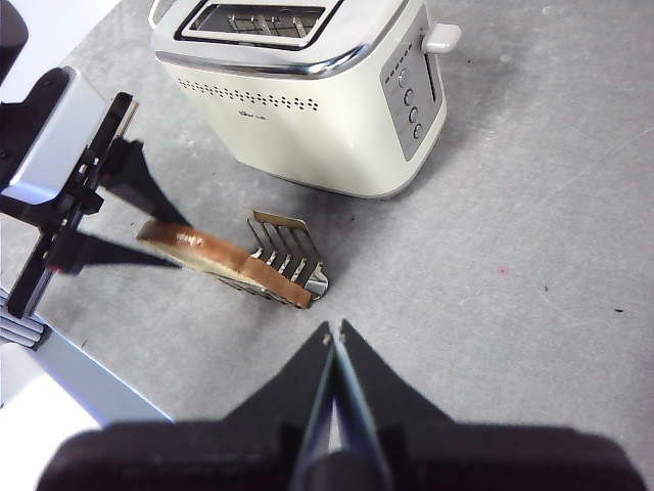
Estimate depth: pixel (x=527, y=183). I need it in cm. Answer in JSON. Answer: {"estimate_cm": 43.4}
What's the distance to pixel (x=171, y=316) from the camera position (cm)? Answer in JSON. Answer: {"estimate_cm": 49.4}
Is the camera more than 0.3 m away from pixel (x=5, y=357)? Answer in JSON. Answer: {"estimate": true}
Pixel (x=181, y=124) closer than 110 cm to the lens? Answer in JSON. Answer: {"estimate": true}
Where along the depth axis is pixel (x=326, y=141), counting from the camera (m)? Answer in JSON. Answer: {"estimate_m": 0.404}
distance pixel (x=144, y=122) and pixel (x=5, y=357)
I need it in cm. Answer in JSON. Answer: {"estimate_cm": 36.8}
